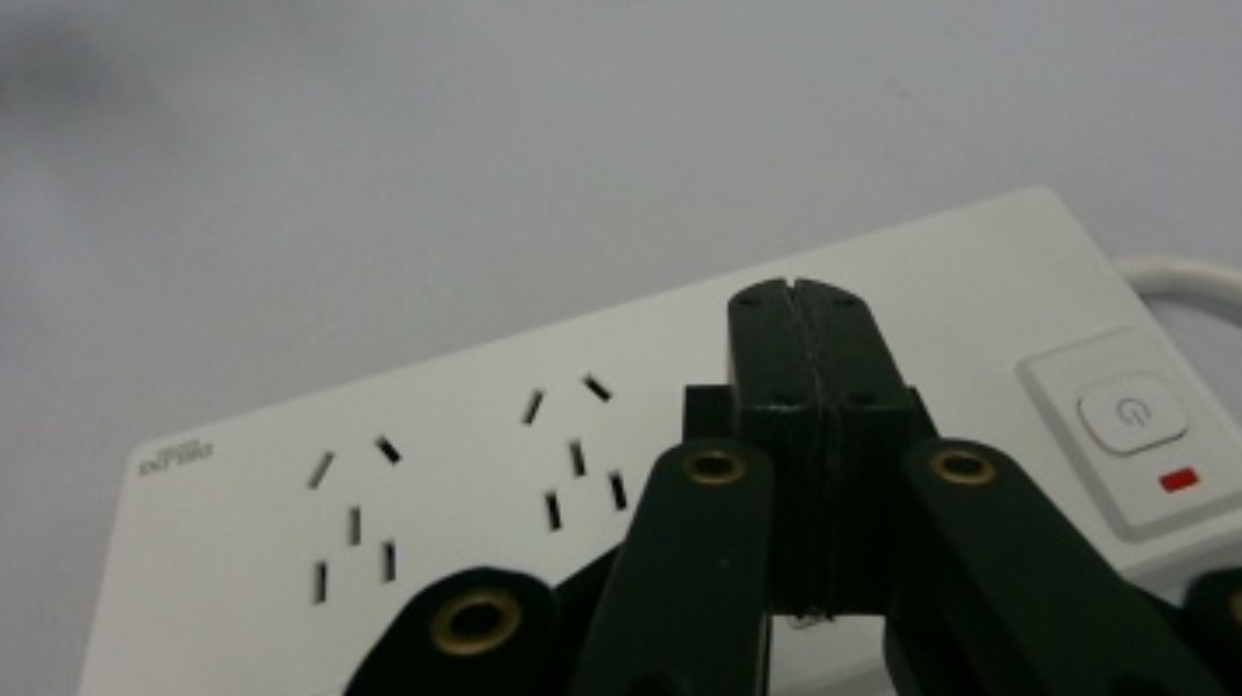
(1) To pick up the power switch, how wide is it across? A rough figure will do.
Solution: 2 centimeters
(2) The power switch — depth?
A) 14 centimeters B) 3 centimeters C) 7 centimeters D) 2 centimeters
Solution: A
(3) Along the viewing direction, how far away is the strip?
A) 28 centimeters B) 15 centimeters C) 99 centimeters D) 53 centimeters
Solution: B
